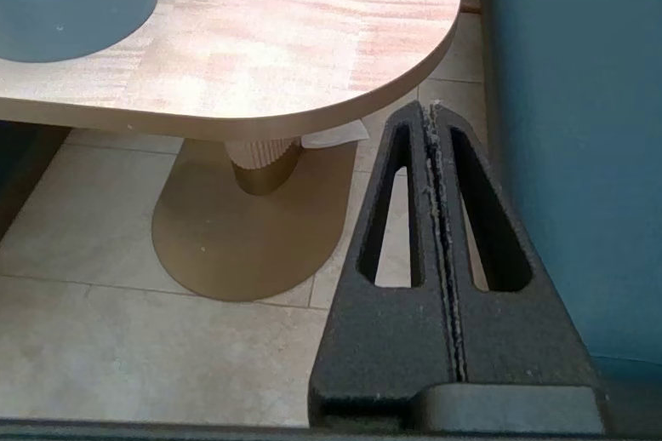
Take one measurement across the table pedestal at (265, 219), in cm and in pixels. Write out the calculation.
True size: about 38.4 cm
Endpoints: (154, 212), (343, 225)
Size in the image = sqrt((343 - 154)^2 + (225 - 212)^2) = 189 px
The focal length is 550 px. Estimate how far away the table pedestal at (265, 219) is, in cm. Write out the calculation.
Distance from the camera = focal length * true size / size in the image = 550 * 38.4 / 189 = 111.7 cm
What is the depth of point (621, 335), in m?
0.530
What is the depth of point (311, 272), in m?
1.021
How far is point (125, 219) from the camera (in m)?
1.098
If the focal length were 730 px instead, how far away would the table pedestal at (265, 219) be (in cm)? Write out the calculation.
Distance from the camera = focal length * true size / size in the image = 730 * 38.4 / 189 = 148.3 cm
